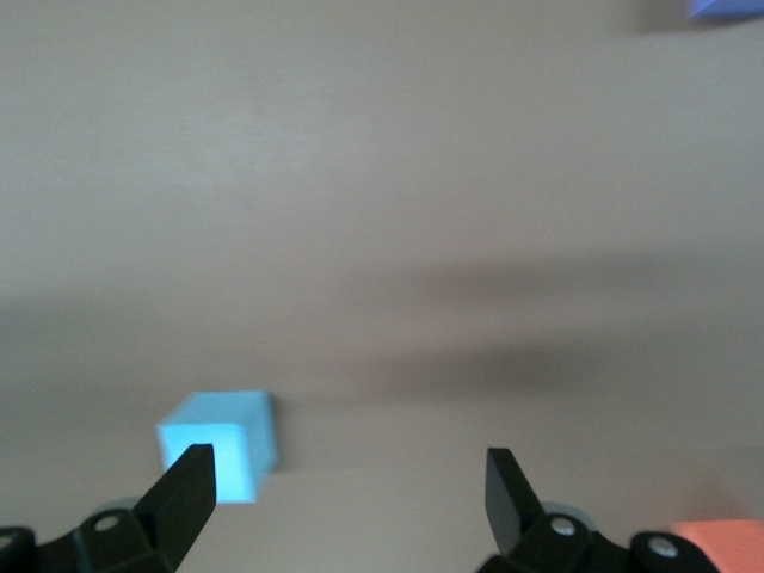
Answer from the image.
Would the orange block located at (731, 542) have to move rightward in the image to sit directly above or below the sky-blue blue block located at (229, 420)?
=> no
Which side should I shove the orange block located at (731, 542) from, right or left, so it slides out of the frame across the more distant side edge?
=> right
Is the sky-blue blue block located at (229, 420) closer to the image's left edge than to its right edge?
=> yes
